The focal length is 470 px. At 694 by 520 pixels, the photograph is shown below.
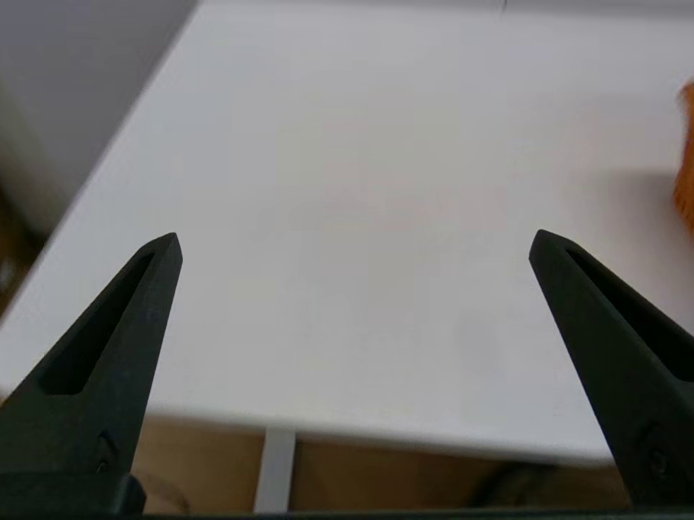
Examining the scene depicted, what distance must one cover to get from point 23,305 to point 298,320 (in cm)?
19.4

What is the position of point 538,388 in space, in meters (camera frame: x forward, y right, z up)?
(0.300, 0.122, -0.082)

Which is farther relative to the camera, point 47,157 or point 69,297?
point 47,157

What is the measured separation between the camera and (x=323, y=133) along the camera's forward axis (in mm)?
457

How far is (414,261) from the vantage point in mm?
361

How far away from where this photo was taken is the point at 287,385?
291 mm

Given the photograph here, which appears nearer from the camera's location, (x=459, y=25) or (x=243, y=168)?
(x=243, y=168)

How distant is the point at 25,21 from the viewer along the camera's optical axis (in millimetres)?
733

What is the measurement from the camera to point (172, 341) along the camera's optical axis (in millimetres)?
306

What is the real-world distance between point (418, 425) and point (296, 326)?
10.2 centimetres

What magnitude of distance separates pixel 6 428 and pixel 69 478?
0.61 inches

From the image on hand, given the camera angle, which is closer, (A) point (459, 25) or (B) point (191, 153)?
(B) point (191, 153)

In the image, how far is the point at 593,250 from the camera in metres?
0.378

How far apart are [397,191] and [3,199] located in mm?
1141

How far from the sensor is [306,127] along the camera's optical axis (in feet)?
1.516

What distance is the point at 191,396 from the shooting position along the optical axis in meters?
0.283

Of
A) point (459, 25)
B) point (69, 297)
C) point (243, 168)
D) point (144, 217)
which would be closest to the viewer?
point (69, 297)

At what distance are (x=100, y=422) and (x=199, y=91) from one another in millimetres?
484

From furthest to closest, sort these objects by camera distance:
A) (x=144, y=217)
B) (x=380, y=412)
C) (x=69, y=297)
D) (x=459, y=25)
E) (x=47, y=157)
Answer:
(x=47, y=157) > (x=459, y=25) > (x=144, y=217) > (x=69, y=297) > (x=380, y=412)

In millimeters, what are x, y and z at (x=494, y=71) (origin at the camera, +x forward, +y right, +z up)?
(549, 170, 219)

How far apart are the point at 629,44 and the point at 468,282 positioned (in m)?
0.471

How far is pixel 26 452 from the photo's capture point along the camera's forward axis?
6.1 cm

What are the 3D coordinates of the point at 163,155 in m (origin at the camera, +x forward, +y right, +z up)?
(0.424, -0.169, 0.096)
